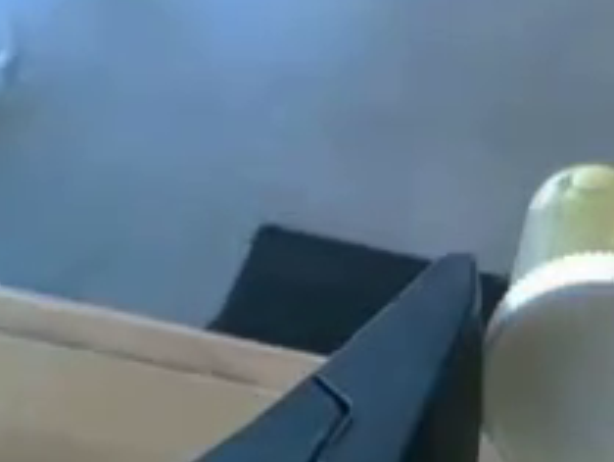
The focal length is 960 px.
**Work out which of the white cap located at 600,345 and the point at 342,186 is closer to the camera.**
Closer: the white cap located at 600,345

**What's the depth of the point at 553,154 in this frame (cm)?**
Somewhere near 150.4 cm.

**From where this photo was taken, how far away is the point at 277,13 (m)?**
Around 1.836 m.

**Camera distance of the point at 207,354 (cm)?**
Looks like 39.0 cm.

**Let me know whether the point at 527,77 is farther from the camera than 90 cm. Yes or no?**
yes

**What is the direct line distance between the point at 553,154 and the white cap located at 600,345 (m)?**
Roughly 1.463 m in a straight line.

